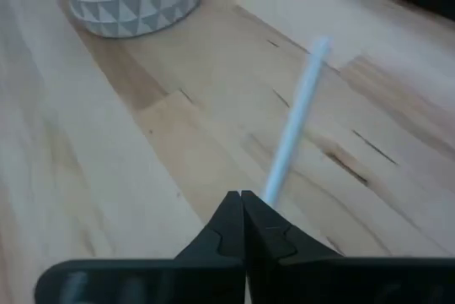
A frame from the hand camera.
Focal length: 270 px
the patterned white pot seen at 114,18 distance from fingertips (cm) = 18.7
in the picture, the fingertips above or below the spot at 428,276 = above
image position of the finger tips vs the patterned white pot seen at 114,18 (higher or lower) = lower
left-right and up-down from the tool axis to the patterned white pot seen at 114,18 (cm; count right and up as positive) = -9.0, 8.0
